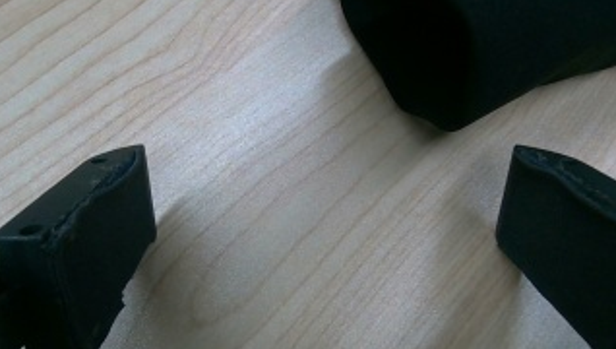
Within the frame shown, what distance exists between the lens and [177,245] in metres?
0.10

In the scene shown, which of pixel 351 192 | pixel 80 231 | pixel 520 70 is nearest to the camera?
pixel 80 231

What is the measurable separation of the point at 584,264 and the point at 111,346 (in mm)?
96

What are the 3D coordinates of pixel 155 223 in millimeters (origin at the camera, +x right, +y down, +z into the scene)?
(-38, 12, 103)

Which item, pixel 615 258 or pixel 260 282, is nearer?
pixel 615 258

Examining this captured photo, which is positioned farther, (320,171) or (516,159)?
(320,171)

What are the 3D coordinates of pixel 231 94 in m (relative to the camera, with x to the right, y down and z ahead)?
(-0.022, -0.023, 0.120)

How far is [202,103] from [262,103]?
1.7cm

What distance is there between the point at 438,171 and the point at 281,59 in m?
0.06

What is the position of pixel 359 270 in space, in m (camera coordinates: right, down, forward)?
(0.012, 0.023, 0.101)

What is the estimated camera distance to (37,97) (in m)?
0.12

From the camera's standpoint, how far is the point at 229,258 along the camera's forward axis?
10.1 centimetres

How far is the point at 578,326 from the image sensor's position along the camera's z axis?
0.07 meters

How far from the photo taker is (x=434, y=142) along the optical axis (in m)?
0.12

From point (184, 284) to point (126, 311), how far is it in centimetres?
1.4

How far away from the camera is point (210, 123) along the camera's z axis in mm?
116

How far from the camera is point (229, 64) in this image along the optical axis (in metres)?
0.12

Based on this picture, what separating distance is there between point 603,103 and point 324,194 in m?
0.09

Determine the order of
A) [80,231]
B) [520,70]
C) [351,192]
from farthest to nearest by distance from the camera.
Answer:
[351,192] > [520,70] > [80,231]

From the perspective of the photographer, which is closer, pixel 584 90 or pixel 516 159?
pixel 516 159

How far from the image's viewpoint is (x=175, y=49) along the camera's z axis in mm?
126

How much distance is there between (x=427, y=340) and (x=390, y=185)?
0.04m

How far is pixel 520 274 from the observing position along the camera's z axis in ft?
0.34
